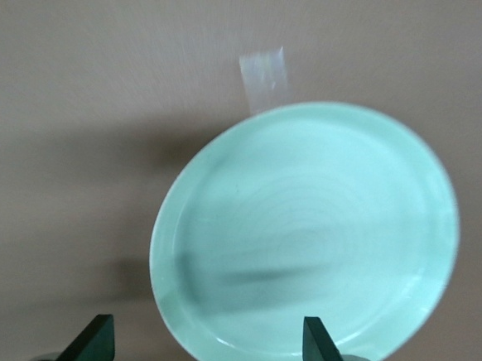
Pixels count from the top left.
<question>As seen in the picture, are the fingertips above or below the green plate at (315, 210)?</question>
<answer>below</answer>
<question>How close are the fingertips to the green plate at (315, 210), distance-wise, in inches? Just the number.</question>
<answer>3.9</answer>
